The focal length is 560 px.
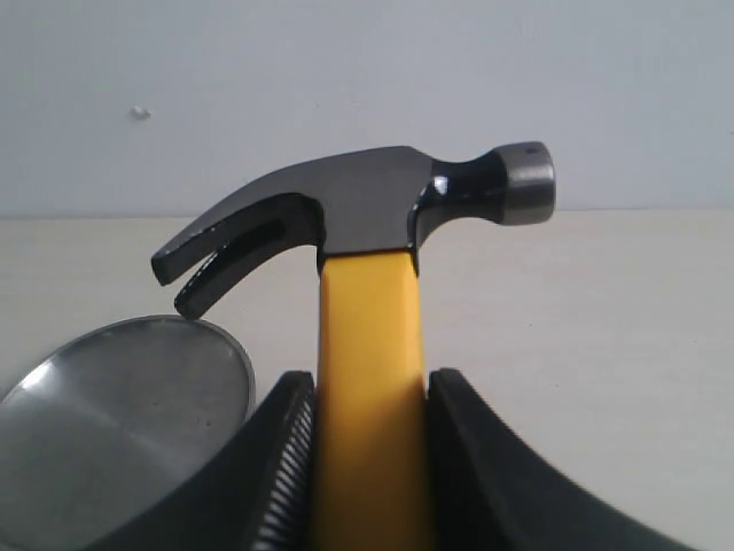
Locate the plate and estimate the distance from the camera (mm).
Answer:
(115,413), 445 mm

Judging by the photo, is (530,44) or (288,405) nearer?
(288,405)

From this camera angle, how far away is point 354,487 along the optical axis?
0.090m

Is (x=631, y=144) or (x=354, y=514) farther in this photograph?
(x=631, y=144)

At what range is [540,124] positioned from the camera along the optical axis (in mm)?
524

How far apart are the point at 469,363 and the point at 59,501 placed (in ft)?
1.001

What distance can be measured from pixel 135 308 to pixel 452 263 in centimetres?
30.6

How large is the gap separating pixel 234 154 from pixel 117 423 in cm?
28.7

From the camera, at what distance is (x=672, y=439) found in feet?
1.217

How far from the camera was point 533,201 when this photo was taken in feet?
0.401

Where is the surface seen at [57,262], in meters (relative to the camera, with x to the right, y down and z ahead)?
(-0.336, 0.009, 0.624)

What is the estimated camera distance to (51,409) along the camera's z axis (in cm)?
45.0

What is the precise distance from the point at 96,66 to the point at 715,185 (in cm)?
60.2

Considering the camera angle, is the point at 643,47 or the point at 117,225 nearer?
the point at 643,47

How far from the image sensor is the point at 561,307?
0.474 meters

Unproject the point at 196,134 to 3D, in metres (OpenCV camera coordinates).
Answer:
(-0.174, -0.123, 0.587)

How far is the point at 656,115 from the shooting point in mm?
503

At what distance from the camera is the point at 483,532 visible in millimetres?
71
